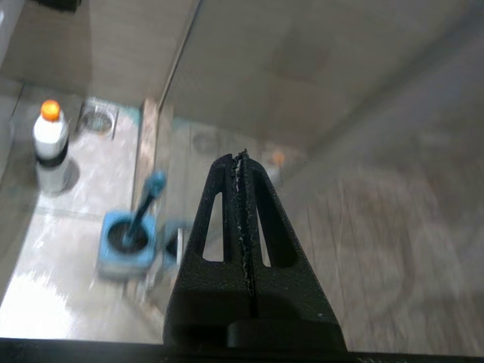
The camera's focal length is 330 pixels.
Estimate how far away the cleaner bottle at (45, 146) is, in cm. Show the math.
Real span ≈ 6.3 cm
Edge pixels: (34, 146), (67, 146)
Apparent span = 67 - 34 = 33 px
Distance = focal length · real span / apparent span = 330 · 6.3 / 33 = 63.0 cm
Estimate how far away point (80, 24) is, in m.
0.740
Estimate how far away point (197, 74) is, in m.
0.827
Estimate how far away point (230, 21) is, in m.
0.705
